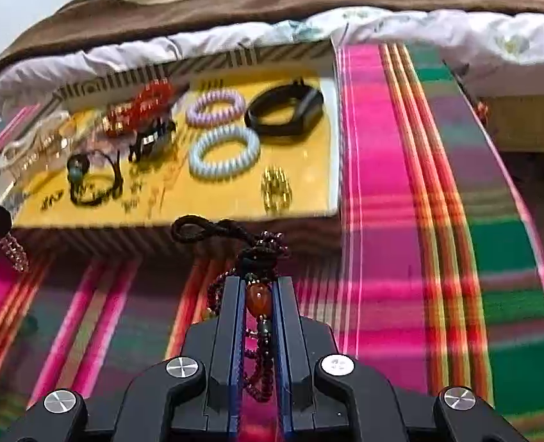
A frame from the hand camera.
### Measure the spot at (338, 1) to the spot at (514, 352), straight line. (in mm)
693 millimeters.

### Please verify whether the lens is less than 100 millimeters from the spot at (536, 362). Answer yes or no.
No.

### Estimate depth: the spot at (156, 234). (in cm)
21.3 centimeters.

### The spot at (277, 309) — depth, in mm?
106 millimeters.

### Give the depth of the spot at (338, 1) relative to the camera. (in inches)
25.9 inches.

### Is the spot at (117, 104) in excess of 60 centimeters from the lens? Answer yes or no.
No.

